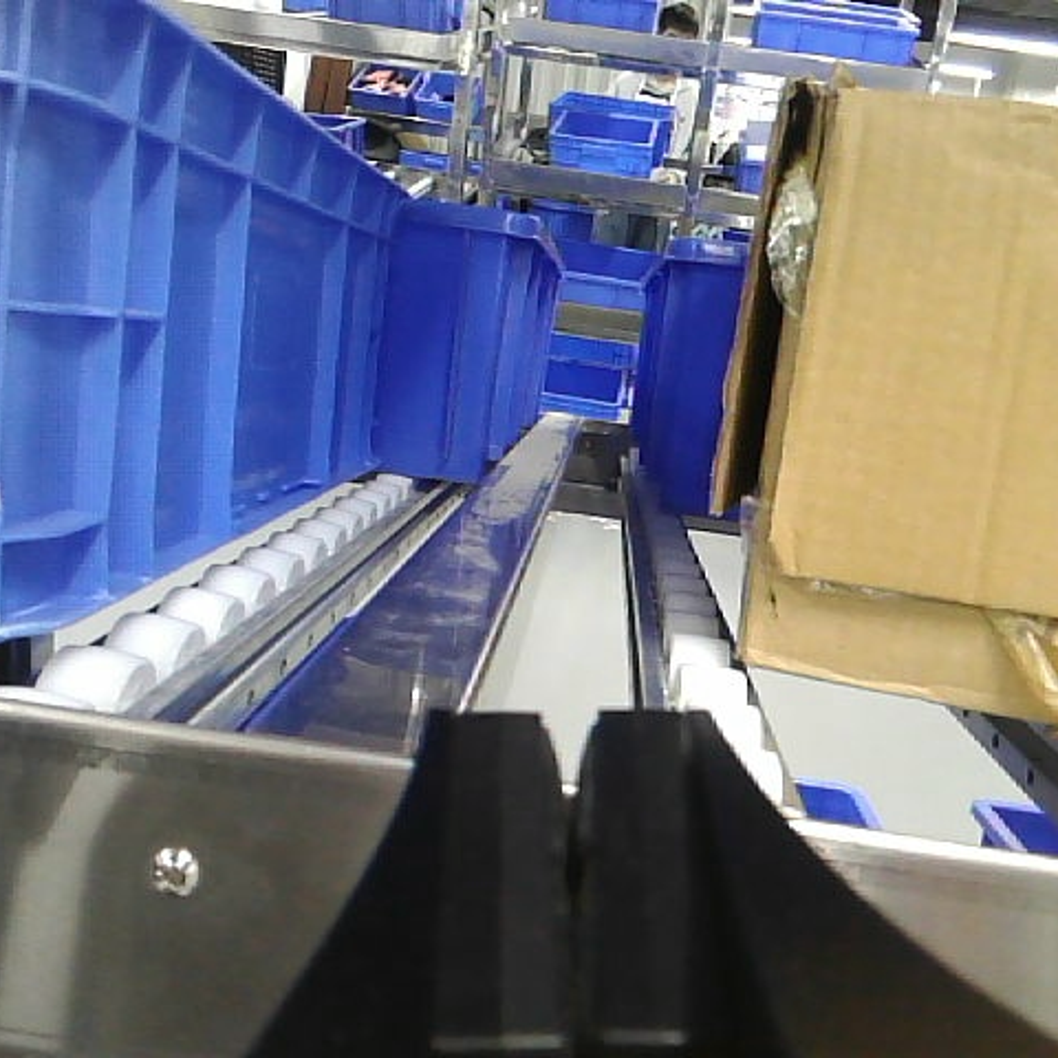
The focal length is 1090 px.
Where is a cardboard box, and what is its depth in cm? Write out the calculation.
Pixel: (1010, 375)
Opposite edges: (986, 712), (1035, 106)
Apparent size = sqrt((1035 - 986)^2 + (712 - 106)^2) = 608 px
Real size ≈ 19.2 cm
Depth = focal length * real size / apparent size = 1090 * 19.2 / 608 = 34.4 cm
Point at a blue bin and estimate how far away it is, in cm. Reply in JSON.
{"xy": [109, 309], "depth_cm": 29.0}
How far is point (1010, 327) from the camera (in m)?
0.322
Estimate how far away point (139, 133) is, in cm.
29.1
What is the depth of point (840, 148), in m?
0.347
